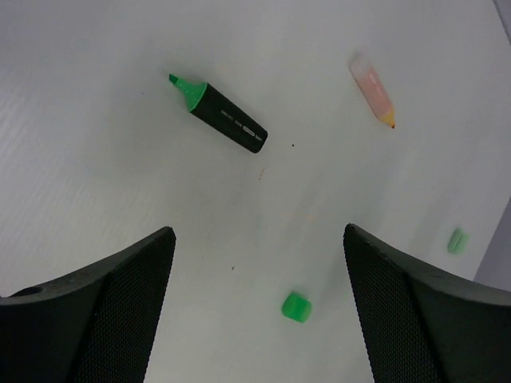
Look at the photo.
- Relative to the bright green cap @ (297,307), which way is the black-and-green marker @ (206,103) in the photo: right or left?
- left
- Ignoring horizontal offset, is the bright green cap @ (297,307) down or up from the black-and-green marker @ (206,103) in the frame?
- down
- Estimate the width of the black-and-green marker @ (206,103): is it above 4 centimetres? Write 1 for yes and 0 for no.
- 0
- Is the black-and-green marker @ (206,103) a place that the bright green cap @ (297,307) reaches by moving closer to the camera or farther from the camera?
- closer
